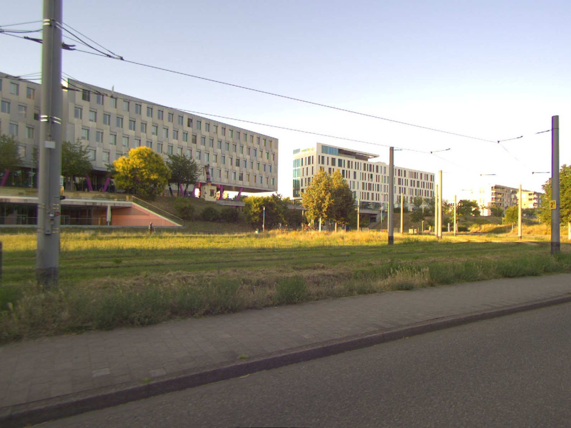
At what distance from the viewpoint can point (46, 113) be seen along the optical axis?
5.71 metres

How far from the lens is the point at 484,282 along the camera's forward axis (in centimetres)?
863

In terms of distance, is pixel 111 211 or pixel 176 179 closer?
pixel 111 211

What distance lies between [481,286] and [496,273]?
2.27 meters

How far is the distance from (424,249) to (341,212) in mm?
40696

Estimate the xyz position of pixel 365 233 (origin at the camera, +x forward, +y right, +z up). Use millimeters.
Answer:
(29806, 6742, -1609)

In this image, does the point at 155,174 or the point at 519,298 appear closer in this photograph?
the point at 519,298

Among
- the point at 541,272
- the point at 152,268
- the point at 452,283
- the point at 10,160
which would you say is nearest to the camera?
the point at 452,283

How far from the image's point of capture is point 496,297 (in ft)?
23.3

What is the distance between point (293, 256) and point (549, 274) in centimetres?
758

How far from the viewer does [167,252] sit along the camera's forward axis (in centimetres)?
1385

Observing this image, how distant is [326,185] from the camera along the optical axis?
52.3 metres

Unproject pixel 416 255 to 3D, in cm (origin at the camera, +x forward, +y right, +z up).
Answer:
(1369, 503, -152)

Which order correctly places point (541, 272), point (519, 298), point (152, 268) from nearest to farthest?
point (519, 298) → point (152, 268) → point (541, 272)

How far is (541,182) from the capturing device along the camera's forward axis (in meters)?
49.1

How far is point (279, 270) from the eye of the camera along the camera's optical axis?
9.55m

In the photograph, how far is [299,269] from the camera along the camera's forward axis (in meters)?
10.1

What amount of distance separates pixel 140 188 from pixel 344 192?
34336mm

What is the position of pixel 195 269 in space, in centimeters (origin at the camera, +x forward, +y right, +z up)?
(877, -227, -134)

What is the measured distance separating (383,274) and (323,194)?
138 feet

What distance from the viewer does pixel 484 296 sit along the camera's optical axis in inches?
281

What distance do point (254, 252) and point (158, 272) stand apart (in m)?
6.36
